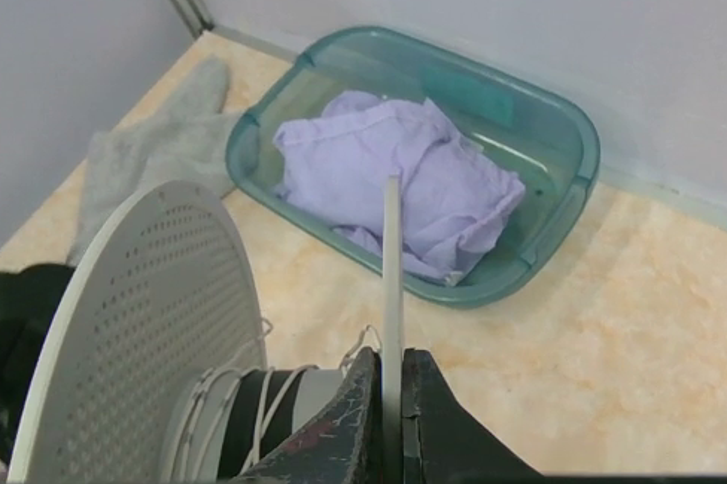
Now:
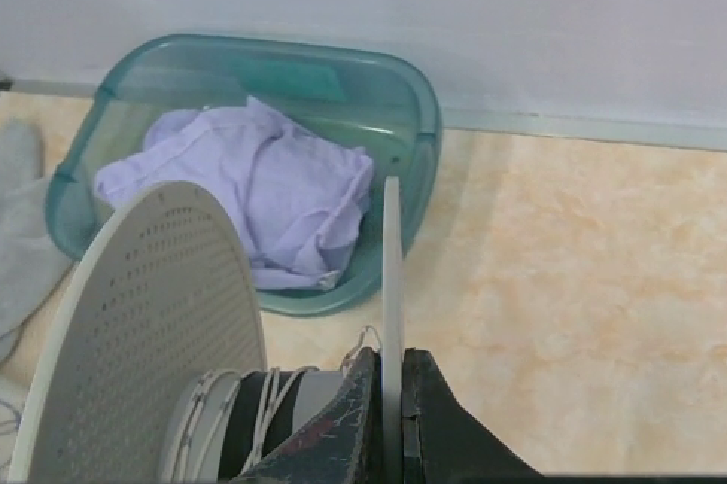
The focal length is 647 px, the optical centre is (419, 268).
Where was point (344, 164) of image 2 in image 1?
[498, 182]
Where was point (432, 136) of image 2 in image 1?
[587, 181]
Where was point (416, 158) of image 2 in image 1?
[567, 196]
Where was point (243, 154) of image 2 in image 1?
[416, 146]
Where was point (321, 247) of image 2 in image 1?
[459, 247]
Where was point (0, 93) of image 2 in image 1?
[204, 31]
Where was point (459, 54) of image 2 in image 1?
[629, 118]
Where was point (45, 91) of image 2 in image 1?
[242, 41]
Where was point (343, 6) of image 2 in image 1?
[541, 47]
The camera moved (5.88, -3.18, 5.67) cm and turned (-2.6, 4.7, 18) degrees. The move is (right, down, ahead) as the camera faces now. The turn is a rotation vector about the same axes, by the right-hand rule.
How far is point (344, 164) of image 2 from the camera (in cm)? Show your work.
Same point in image 1: (498, 182)
Lens distortion: small
Corrected for the turn = (498, 182) rotated by (2.6, -4.7, -18) degrees = (411, 141)
Shift in x = 411 − 344 = 67 px
Pixels from centre = 411 − 419 = -8 px
Depth = (focal length × move right − pixels from centre × move ahead) / shift = (647 × 5.88 − (-8) × 5.67) / 67 = (3804.36 − (-45.36)) / 67 = 3849.72 / 67 = 57.5 cm
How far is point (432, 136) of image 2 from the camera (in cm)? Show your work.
Same point in image 1: (587, 181)
Lens distortion: small
Corrected for the turn = (587, 181) rotated by (2.6, -4.7, -18) degrees = (494, 114)
Shift in x = 494 − 432 = 62 px
Pixels from centre = 494 − 419 = 75 px
Depth = (focal length × move right − pixels from centre × move ahead) / shift = (647 × 5.88 − 75 × 5.67) / 62 = (3804.36 − 425.25) / 62 = 3379.11 / 62 = 54.5 cm
